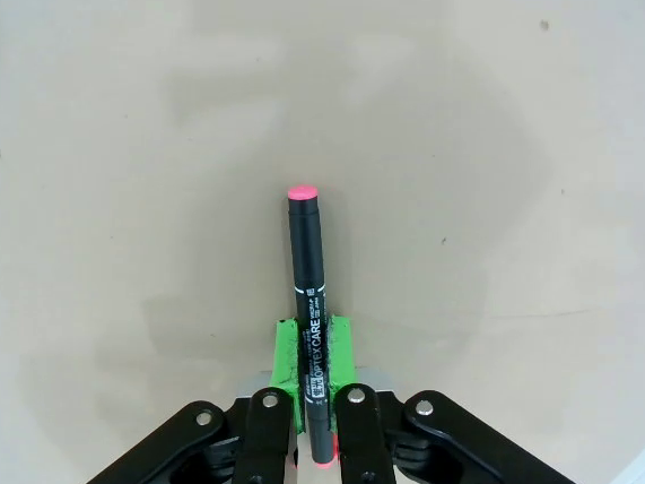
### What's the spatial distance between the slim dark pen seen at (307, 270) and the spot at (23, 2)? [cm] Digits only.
13.4

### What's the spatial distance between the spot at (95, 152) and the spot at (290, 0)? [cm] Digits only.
7.8

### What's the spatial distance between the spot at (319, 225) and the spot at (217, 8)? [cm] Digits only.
7.3

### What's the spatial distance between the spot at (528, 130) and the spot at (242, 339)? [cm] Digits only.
13.0

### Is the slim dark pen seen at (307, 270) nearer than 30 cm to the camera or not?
yes

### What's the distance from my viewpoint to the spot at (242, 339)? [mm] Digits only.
152

